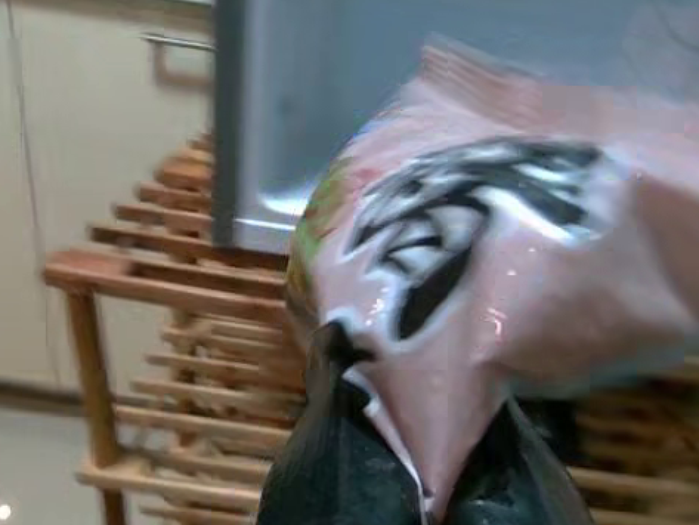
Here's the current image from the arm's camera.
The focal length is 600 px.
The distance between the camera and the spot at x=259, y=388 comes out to 485 mm.
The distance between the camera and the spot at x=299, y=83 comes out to 421 mm.
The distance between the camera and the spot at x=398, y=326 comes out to 66 mm.
